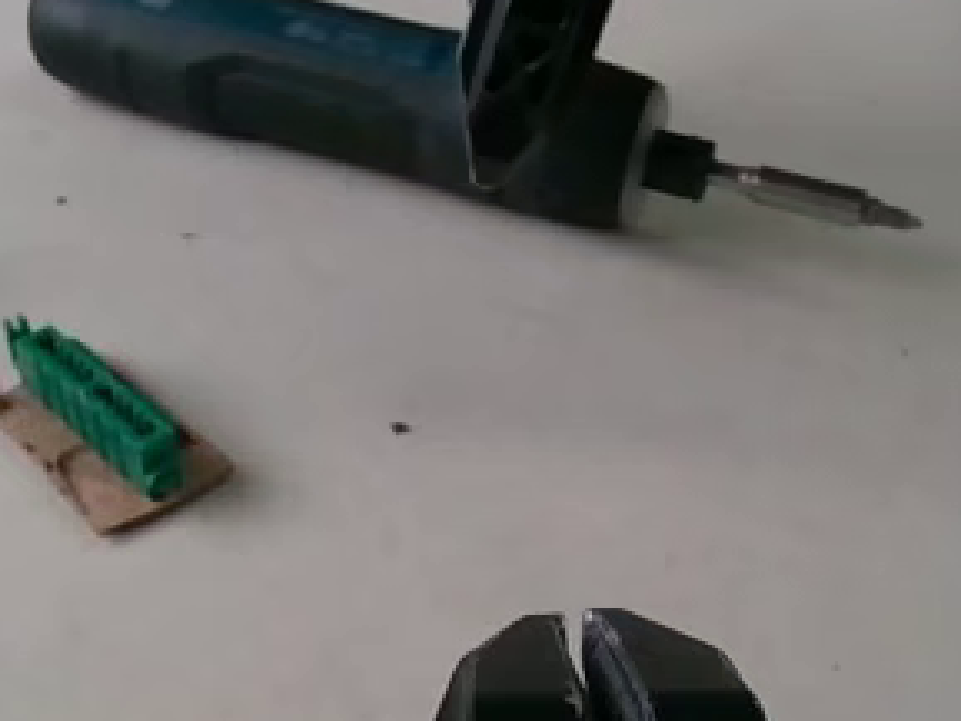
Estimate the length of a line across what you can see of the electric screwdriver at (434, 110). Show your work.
True size ≈ 23.1 cm
Edge pixels: (26, 20), (913, 216)
Size in pixels = √((913 - 26)² + (216 - 20)²) = 908 px
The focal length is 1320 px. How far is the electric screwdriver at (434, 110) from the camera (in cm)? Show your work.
Depth = focal length × true size / size in pixels = 1320 × 23.1 / 908 = 33.6 cm
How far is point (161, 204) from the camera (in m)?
0.318
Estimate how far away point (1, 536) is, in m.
0.238
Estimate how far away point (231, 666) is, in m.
0.221
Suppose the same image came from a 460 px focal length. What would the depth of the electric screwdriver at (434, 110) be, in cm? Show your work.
Depth = focal length × true size / size in pixels = 460 × 23.1 / 908 = 11.7 cm
